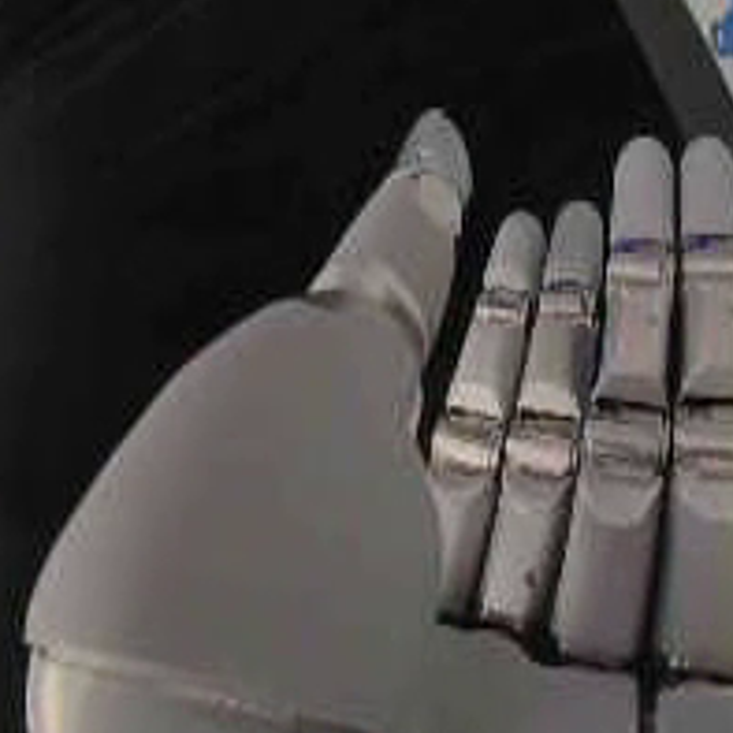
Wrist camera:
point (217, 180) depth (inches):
35
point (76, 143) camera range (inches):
43
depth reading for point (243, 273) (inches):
33
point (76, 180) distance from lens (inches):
42
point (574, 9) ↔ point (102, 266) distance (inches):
38
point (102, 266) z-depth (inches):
38
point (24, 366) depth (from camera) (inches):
40
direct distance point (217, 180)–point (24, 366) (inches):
23
